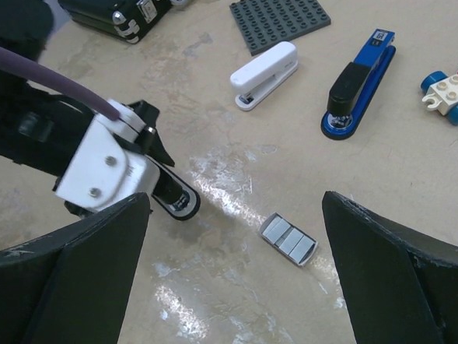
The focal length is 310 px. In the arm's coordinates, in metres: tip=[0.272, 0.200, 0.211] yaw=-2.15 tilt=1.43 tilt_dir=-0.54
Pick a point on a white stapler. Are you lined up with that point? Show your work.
White stapler: pixel (254, 81)
Going straight down, the gripper lands at: (286, 275)
Gap right in the picture: about -0.014 m
Gap up in the picture: about 0.223 m
Picture right, in the arm's axes = (cos(yaw), sin(yaw)) = (cos(-2.15), sin(-2.15)) = (-0.547, -0.837)
Picture up, in the arm's axes = (-sin(yaw), cos(yaw)) = (0.837, -0.547)
Move = gap right * picture right + gap up * picture up = -0.014 * (-0.547, -0.837) + 0.223 * (0.837, -0.547) = (0.194, -0.110) m
Goal = tip + move = (0.272, 0.200) + (0.194, -0.110) = (0.466, 0.090) m
Distance to move = sqrt(0.194^2 + (-0.110)^2) = 0.223 m
Lined up (within 0.02 m)? 0.223 >= 0.02, so no
